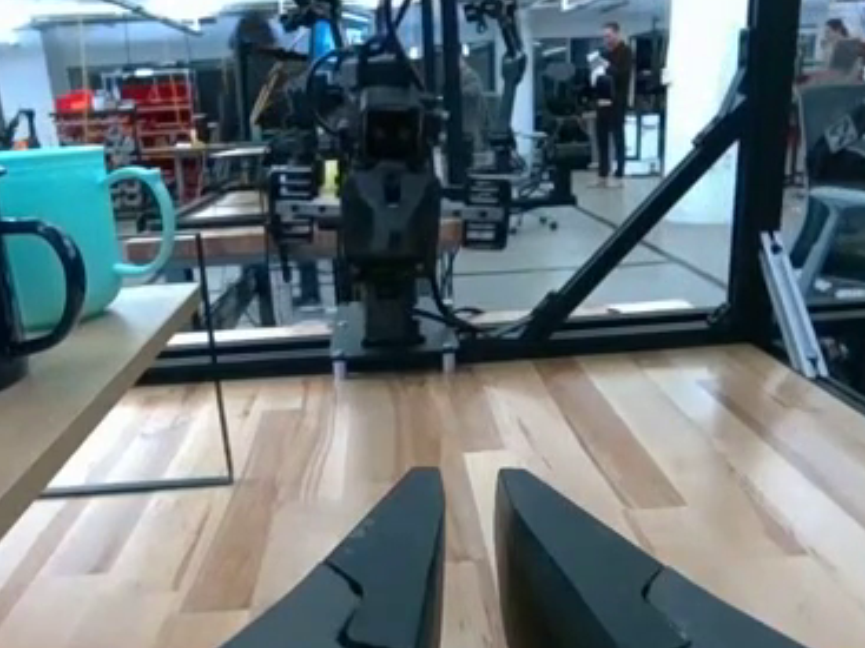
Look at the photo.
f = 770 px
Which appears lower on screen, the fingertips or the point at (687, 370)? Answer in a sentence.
In the image, the fingertips appear lower than the point at (687, 370).
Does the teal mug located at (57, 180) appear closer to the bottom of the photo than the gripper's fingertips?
No.
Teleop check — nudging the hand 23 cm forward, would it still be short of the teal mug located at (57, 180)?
yes
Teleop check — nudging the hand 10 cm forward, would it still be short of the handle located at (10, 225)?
yes
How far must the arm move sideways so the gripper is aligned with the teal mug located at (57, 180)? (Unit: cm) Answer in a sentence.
In the left-right direction, the teal mug located at (57, 180) is displaced from the claw by 19.6 cm to the left.
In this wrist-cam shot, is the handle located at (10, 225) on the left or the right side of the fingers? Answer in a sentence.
Relative to my fingers, the handle located at (10, 225) is on my left.
